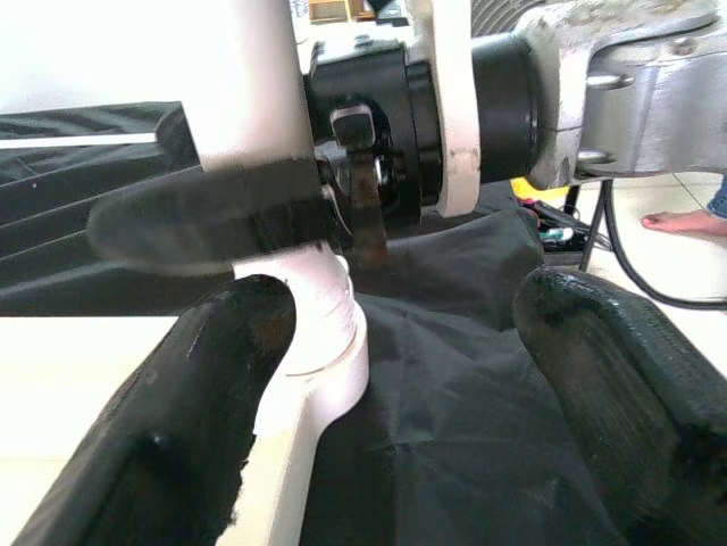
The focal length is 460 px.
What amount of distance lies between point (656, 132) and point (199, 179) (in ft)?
0.396

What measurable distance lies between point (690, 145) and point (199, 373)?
0.454 ft

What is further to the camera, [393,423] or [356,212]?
[393,423]

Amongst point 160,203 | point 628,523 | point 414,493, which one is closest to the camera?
point 628,523

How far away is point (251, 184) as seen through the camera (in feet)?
0.362

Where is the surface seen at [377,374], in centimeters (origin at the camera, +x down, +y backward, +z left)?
(5.8, -26.0, -0.5)

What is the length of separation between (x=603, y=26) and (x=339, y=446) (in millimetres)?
202

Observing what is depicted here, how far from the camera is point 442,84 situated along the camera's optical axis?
11.9 cm

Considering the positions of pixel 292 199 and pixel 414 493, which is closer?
pixel 292 199

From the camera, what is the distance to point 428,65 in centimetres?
12.1

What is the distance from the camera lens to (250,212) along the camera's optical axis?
4.34 inches

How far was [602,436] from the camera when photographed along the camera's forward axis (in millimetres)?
70

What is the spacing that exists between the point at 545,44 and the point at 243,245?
0.093 meters

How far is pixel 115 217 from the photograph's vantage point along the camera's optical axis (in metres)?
0.102

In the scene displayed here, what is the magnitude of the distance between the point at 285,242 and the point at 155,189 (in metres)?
0.032

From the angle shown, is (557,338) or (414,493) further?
(414,493)

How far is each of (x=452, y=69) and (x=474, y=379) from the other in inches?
6.90

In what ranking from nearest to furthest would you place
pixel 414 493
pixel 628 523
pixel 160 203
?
pixel 628 523 < pixel 160 203 < pixel 414 493

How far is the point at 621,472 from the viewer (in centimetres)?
6.7

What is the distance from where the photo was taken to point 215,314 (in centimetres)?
7.8

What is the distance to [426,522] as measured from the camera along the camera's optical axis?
0.197 m

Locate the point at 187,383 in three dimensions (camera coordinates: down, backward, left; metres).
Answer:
(0.016, -0.064, 0.025)

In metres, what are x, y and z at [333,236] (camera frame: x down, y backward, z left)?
(-0.010, -0.124, 0.009)
